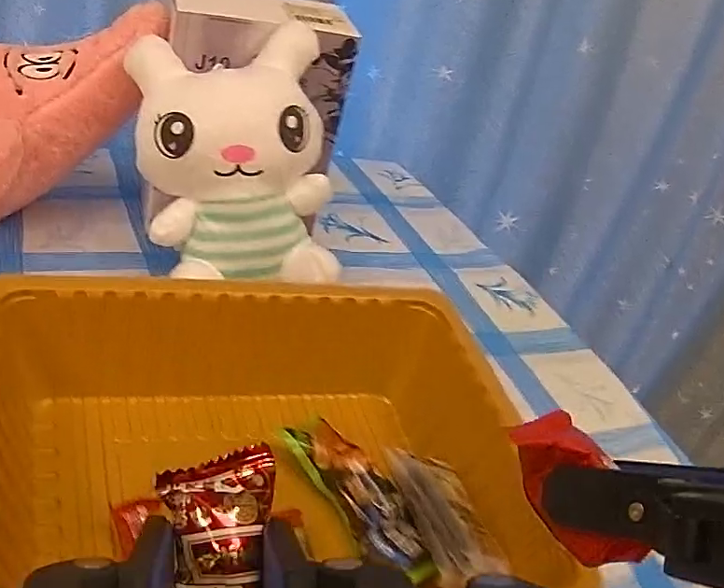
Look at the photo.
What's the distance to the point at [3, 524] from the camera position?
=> 23.6 cm
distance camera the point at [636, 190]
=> 85.7 cm
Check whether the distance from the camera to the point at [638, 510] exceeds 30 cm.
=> no
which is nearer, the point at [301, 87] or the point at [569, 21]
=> the point at [301, 87]
